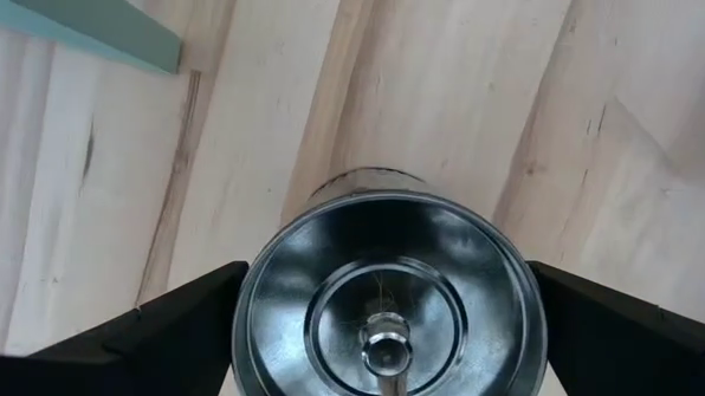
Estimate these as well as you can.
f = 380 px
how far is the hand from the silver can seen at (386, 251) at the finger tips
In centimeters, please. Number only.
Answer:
2.2
